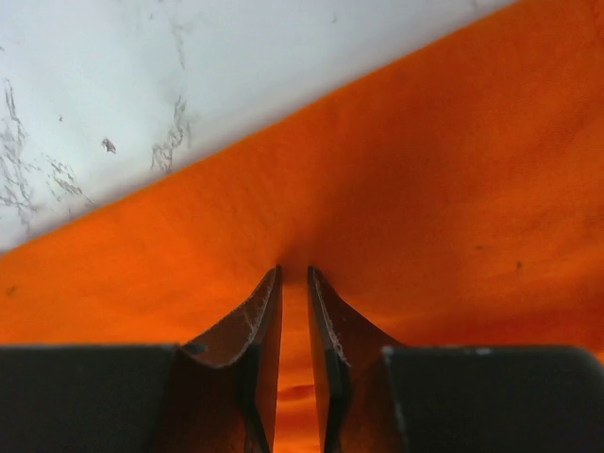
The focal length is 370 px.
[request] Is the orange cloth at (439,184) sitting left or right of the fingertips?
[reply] Right.
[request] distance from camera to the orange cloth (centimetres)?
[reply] 11.8 cm.
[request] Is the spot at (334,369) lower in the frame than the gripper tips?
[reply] Yes.
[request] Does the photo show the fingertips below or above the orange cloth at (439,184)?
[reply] Below.
